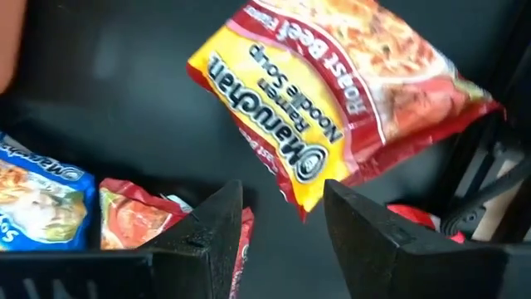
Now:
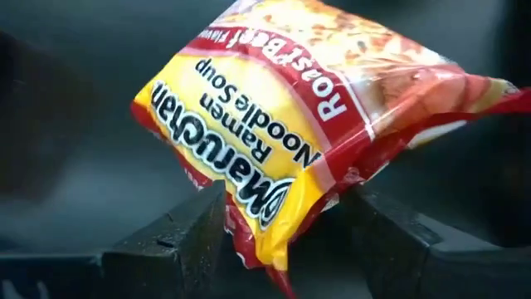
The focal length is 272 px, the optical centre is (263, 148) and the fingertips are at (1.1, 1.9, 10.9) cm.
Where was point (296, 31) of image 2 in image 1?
[336, 33]
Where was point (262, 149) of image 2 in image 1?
[302, 124]
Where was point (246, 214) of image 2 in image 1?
[285, 164]
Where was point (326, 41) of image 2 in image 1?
[359, 48]
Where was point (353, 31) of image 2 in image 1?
[382, 36]
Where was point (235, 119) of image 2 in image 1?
[286, 101]
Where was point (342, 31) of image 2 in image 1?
[373, 37]
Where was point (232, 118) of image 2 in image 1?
[284, 100]
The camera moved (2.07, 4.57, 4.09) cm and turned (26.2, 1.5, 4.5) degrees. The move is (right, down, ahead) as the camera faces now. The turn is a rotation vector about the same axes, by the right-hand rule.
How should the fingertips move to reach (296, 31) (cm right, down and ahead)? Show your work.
Match in image 1: (336, 33)
Lens distortion: small
With the camera's turn undone = (336, 33) rotated by (-26.2, -1.5, -4.5) degrees = (319, 159)
Disparity in y = 159 − 31 = 128 px
Pixels from centre = 159 − 148 = 11 px
Depth = (focal length × move down − pixels from centre × move ahead) / disparity = (272 × 4.57 − 11 × 4.09) / 128 = (1243.04 − 44.99) / 128 = 1198.05 / 128 = 9.4 cm
Right of the camera = (x − centre x) × depth / focal length = (296 − 263) × 9.4 / 272 = 1.1 cm
Down from the camera = (y − centre y) × depth / focal length = (31 − 148) × 9.4 / 272 = -4.0 cm
From the fingertips = (right, down, depth) − fingertips = (1.1, -4.0, 9.4) − (1.1, 1.9, 10.9) = (0.0, -5.9, -1.5) cm
Is that point where the fingertips would close? no
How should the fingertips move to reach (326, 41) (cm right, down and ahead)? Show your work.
Match in image 1: (359, 48)
Lens distortion: small
With the camera's turn undone = (359, 48) rotated by (-26.2, -1.5, -4.5) degrees = (343, 170)
Disparity in y = 170 − 41 = 129 px
Pixels from centre = 170 − 148 = 22 px
Depth = (focal length × move down − pixels from centre × move ahead) / disparity = (272 × 4.57 − 22 × 4.09) / 129 = (1243.04 − 89.98) / 129 = 1153.06 / 129 = 8.9 cm
Right of the camera = (x − centre x) × depth / focal length = (326 − 263) × 8.9 / 272 = 2.1 cm
Down from the camera = (y − centre y) × depth / focal length = (41 − 148) × 8.9 / 272 = -3.5 cm
From the fingertips = (right, down, depth) − fingertips = (2.1, -3.5, 8.9) − (1.1, 1.9, 10.9) = (1.0, -5.4, -2.0) cm
Is that point where the fingertips would close? no
